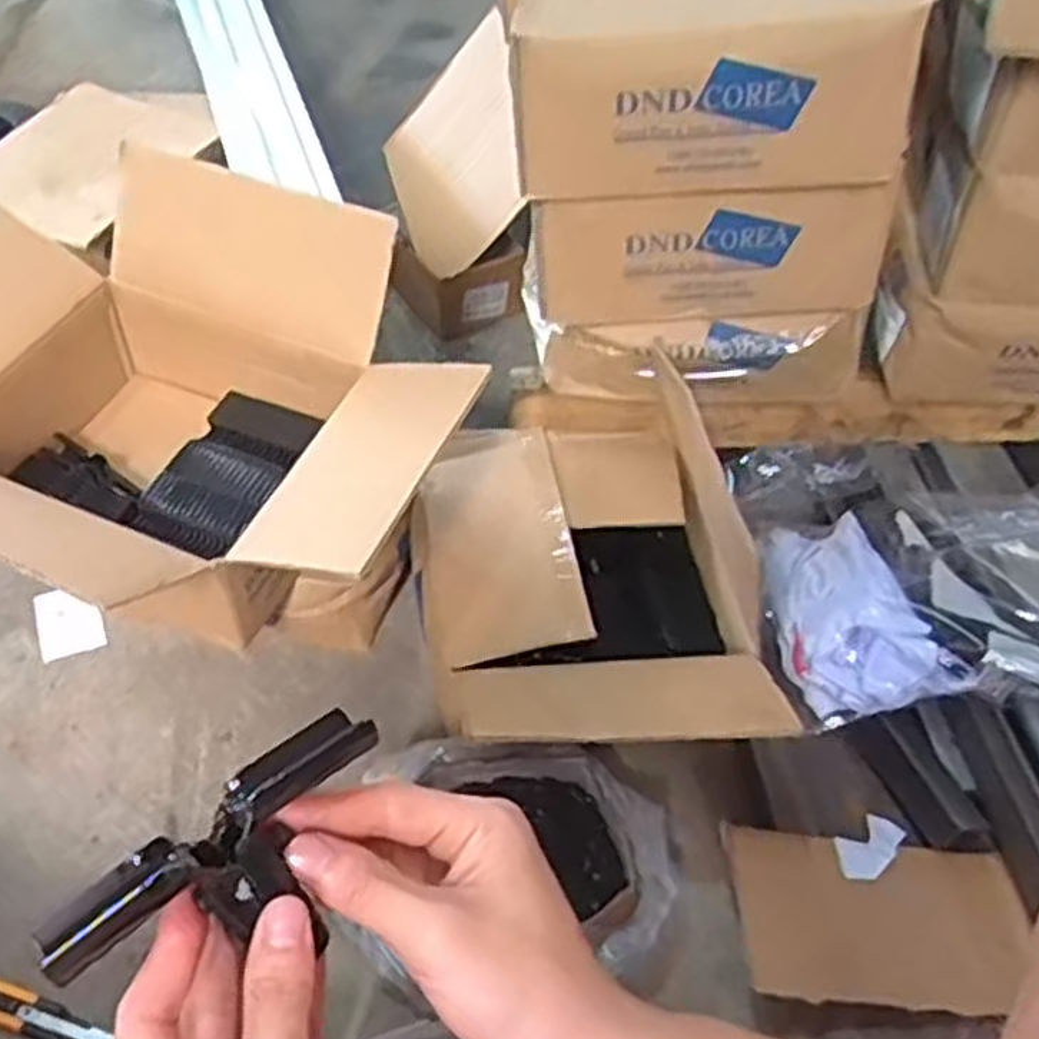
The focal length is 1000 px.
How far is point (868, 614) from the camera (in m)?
0.918
